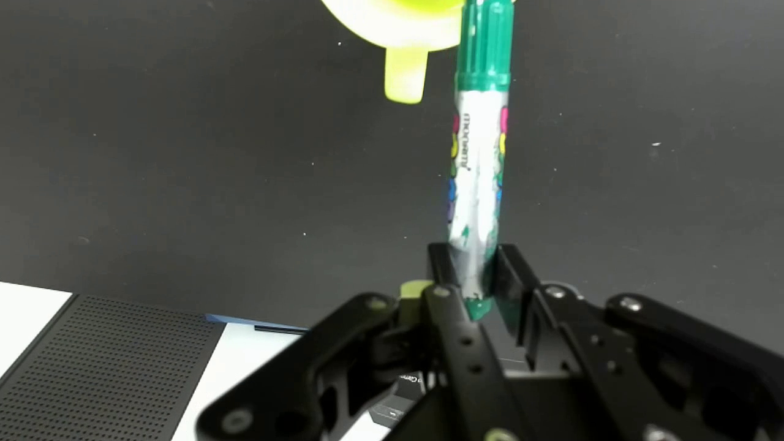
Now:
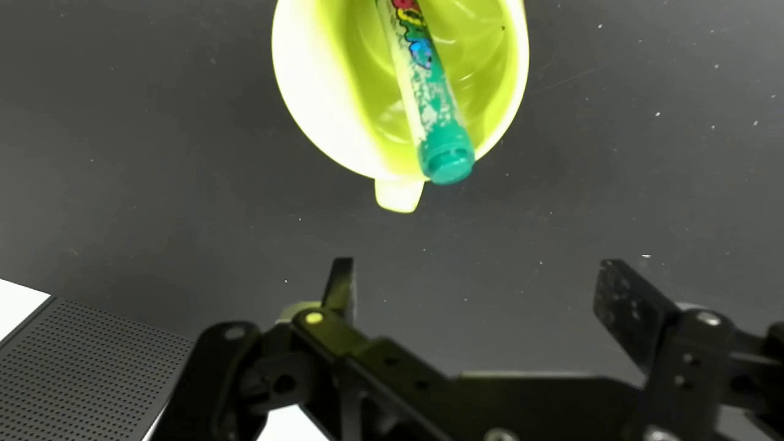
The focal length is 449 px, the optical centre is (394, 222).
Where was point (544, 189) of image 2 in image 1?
[553, 90]
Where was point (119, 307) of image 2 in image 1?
[137, 292]
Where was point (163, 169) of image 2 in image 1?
[170, 132]
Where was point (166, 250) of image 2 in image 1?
[180, 221]
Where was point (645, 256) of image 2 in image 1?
[655, 144]
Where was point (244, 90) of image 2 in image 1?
[245, 31]
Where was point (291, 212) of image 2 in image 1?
[304, 158]
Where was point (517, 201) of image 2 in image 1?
[527, 108]
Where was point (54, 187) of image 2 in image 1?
[58, 172]
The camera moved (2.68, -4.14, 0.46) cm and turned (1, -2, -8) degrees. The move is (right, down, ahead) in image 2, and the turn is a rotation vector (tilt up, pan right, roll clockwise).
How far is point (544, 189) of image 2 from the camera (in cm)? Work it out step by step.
In image 1: (553, 90)
Lens distortion: small
Without the rotation = (553, 90) rotated by (-1, 2, 8) degrees = (587, 121)
Disparity in y = 121 - 189 = -68 px
Pixels from centre = 121 - 222 = -101 px
Depth = (focal length * move down - pixels from centre * move ahead) / disparity = (449 * (-4.14) - (-101) * 0.46) / (-68) = (-1858.86 - (-46.46)) / (-68) = -1812.4 / (-68) = 26.7 cm
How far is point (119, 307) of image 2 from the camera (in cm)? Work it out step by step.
In image 1: (137, 292)
Lens distortion: small
Without the rotation = (137, 292) rotated by (-1, 2, 8) degrees = (149, 264)
Disparity in y = 264 - 307 = -43 px
Pixels from centre = 264 - 222 = 42 px
Depth = (focal length * move down - pixels from centre * move ahead) / disparity = (449 * (-4.14) - 42 * 0.46) / (-43) = (-1858.86 - 19.32) / (-43) = -1878.18 / (-43) = 43.7 cm
